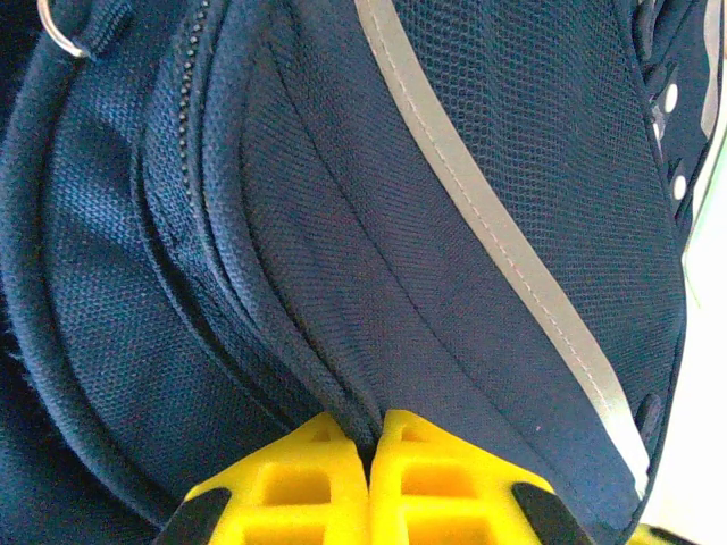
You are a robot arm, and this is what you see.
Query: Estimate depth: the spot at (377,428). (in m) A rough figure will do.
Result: 0.08 m
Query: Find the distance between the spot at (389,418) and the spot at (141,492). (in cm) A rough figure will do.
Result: 5 cm
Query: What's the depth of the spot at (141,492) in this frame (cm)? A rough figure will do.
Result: 9 cm
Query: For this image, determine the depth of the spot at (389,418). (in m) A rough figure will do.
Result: 0.09 m
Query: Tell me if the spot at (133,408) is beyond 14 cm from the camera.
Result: no
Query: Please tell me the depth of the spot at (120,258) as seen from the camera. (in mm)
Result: 81 mm
